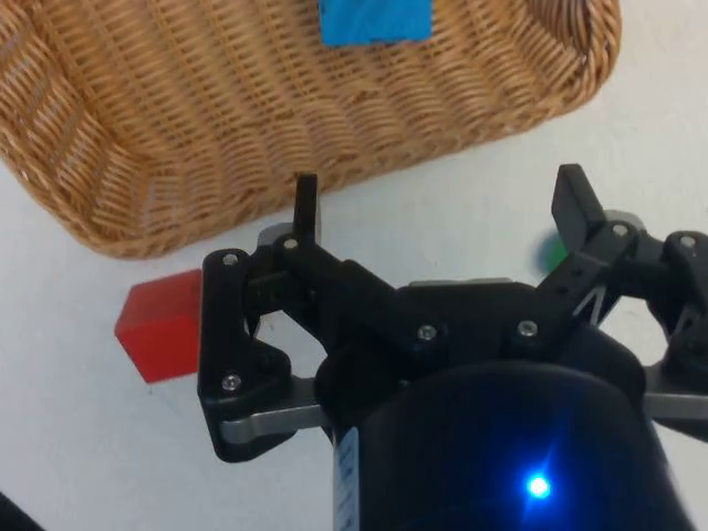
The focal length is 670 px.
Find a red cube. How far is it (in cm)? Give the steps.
Location: (162, 323)
Edge pixels: (157, 279), (157, 381)
Span in the image = 381 - 279 = 102 px
Actual span: about 6.7 cm
Depth = focal length * actual span / span in the image = 670 * 6.7 / 102 = 44.0 cm
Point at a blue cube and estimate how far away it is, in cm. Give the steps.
Location: (374, 19)
Edge pixels: (320, 23), (433, 23)
Span in the image = 433 - 320 = 113 px
Actual span: about 5.0 cm
Depth = focal length * actual span / span in the image = 670 * 5.0 / 113 = 29.6 cm
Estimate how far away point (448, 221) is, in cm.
43.4
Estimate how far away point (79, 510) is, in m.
0.589
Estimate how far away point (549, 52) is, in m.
0.335
